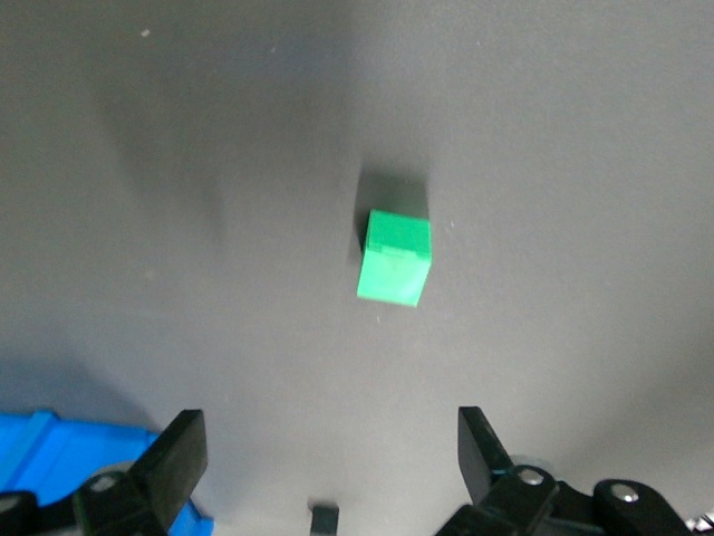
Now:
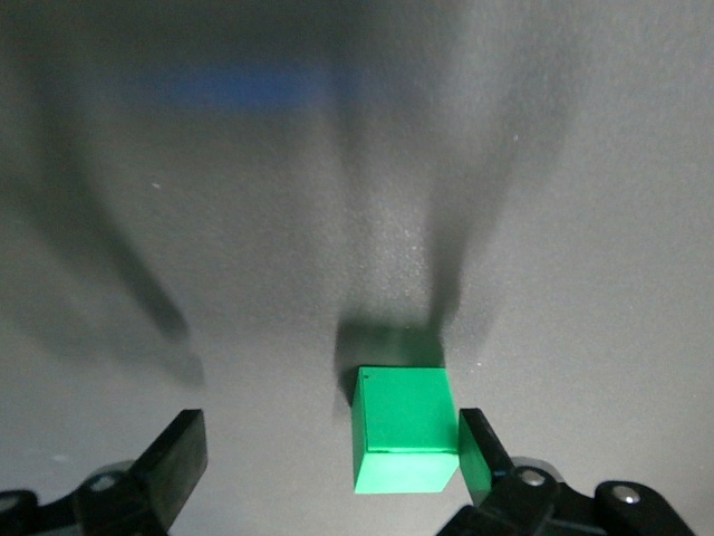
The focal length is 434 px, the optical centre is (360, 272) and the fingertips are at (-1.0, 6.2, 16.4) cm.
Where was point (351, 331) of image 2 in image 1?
[368, 179]
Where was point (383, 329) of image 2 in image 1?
[389, 181]
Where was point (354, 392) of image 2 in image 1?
[365, 232]
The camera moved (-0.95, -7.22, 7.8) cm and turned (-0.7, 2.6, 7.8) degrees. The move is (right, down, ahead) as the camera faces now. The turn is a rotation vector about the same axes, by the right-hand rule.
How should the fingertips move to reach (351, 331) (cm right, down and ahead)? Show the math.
In image 1: (368, 179)
Lens distortion: small
With the camera's turn undone = (368, 179) rotated by (0.7, -2.6, -7.8) degrees = (335, 174)
Disparity in y = 174 - 331 = -157 px
Pixels from centre = 174 - 272 = -98 px
Depth = (focal length · move down - pixels from centre · move ahead) / disparity = (434 · (-7.22) - (-98) · 7.8) / (-157) = (-3133.48 - (-764.4)) / (-157) = -2369.08 / (-157) = 15.1 cm
Right of the camera = (x - centre x) · depth / focal length = (351 - 360) · 15.1 / 434 = -0.3 cm
Down from the camera = (y - centre y) · depth / focal length = (331 - 272) · 15.1 / 434 = 2.1 cm
From the fingertips = (right, down, depth) - fingertips = (-0.3, 2.1, 15.1) - (-1.0, 6.2, 16.4) = (0.7, -4.1, -1.3) cm
Is that point where the fingertips would close? no
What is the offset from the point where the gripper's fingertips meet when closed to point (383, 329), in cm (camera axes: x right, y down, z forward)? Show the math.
In image 1: (389, 181)
Lens distortion: small
With the camera's turn undone = (389, 181) rotated by (0.7, -2.6, -7.8) degrees = (356, 174)
Disparity in y = 174 - 329 = -155 px
Pixels from centre = 174 - 272 = -98 px
Depth = (focal length · move down - pixels from centre · move ahead) / disparity = (434 · (-7.22) - (-98) · 7.8) / (-155) = (-3133.48 - (-764.4)) / (-155) = -2369.08 / (-155) = 15.3 cm
Right of the camera = (x - centre x) · depth / focal length = (383 - 360) · 15.3 / 434 = 0.8 cm
Down from the camera = (y - centre y) · depth / focal length = (329 - 272) · 15.3 / 434 = 2.0 cm
From the fingertips = (right, down, depth) - fingertips = (0.8, 2.0, 15.3) - (-1.0, 6.2, 16.4) = (1.8, -4.2, -1.1) cm
Is that point where the fingertips would close? no
